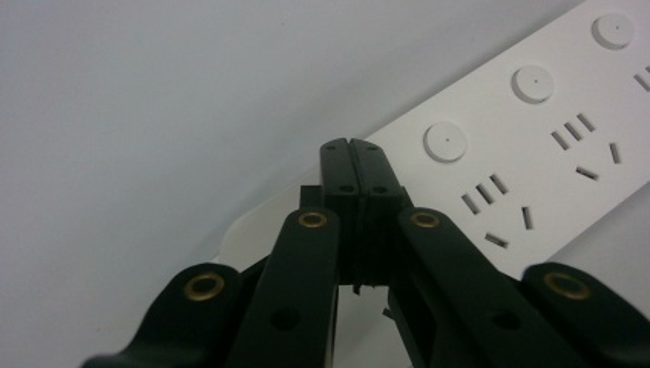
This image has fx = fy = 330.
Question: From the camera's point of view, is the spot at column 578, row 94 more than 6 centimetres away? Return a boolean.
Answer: true

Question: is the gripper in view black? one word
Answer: Yes

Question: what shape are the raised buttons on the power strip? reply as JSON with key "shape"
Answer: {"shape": "round"}

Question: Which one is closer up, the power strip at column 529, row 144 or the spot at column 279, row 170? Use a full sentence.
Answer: Looking at the power strip at column 529, row 144 and the spot at column 279, row 170, the camera sits closer to the power strip at column 529, row 144.

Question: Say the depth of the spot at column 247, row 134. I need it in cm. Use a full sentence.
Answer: In this image, the depth of the spot at column 247, row 134 is roughly 15.0 centimetres.

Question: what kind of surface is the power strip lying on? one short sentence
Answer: It's lying on a plain, pale surface.

